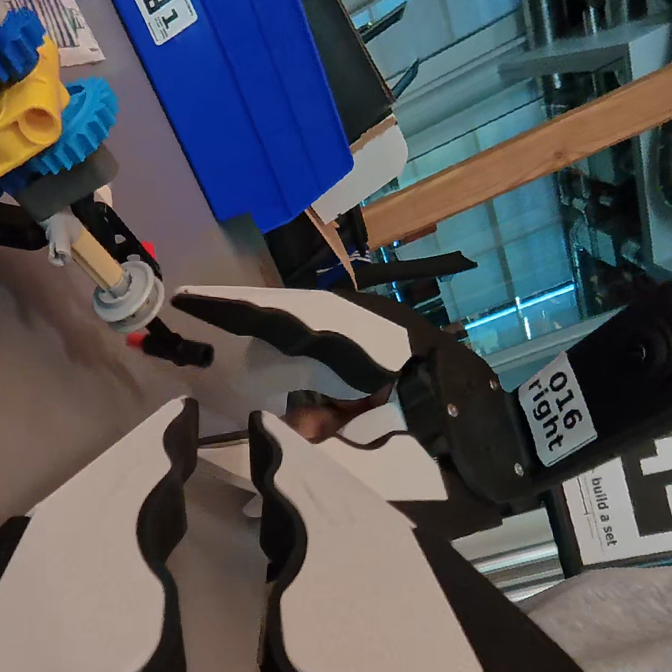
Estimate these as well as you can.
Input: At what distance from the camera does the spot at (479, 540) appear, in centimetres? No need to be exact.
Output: Estimated at 338 centimetres.
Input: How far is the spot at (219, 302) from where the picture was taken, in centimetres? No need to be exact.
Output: 19 centimetres, roughly.
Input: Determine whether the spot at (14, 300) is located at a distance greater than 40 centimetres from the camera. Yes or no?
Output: No.
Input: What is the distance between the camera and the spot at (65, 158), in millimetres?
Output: Somewhere near 116 millimetres.
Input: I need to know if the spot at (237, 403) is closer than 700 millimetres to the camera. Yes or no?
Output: Yes.
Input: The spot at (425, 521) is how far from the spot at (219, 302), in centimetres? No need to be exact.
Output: Just about 10 centimetres.
